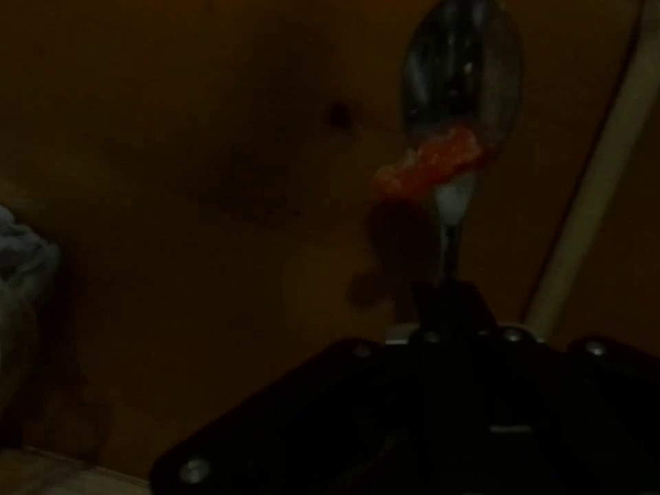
1. How long would a straight line from the surface at [578, 108] to the surface at [627, 210] be?
~46 millimeters
2. How long would a straight line from the surface at [295, 269] to the surface at [274, 101] be?
~67 millimeters
3. How long would a straight line from the surface at [364, 328] to the surface at [248, 280] be?
~54 millimeters
4. At what distance from the camera does the surface at [364, 328] appear?
~218 millimeters
5. Is the surface at [248, 280] at less than 300 millimeters from the camera?
yes
6. For the surface at [578, 108] and the surface at [295, 269], which is farther from the camera?
the surface at [295, 269]
7. Depth estimate for the surface at [627, 210], please.
~192 millimeters
